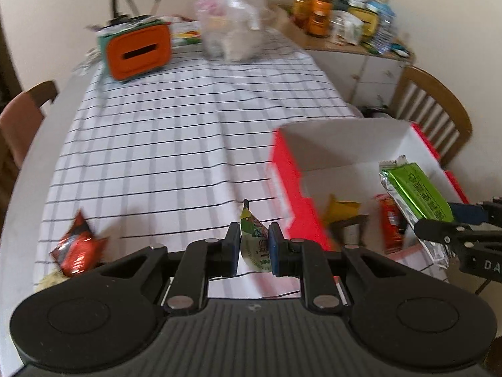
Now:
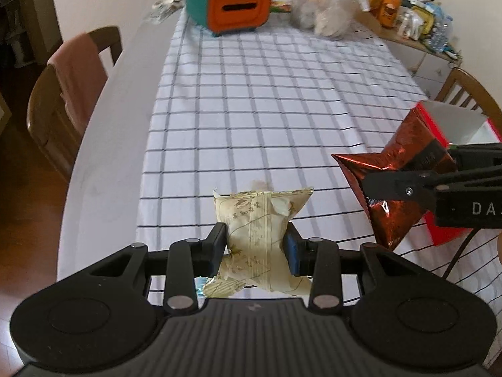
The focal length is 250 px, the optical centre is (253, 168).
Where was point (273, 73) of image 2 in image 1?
[161, 115]
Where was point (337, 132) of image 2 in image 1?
[203, 171]
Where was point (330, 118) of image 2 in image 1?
[201, 157]
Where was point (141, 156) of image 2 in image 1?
[43, 207]
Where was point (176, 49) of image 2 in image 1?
[86, 103]
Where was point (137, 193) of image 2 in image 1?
[38, 237]
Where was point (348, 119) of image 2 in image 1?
[221, 154]
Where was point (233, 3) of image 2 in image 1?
[133, 49]
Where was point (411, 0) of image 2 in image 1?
[350, 2]
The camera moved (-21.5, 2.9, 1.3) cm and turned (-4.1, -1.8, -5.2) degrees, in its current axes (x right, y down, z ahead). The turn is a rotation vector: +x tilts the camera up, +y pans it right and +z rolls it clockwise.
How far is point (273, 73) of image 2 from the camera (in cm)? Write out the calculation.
Match in image 1: (161, 115)
Lens distortion: too large to triangulate
Depth by eye ≈ 49.1 cm
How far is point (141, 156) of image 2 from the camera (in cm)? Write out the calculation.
Match in image 1: (43, 207)
Lens distortion: too large to triangulate
Depth by eye ≈ 33.2 cm
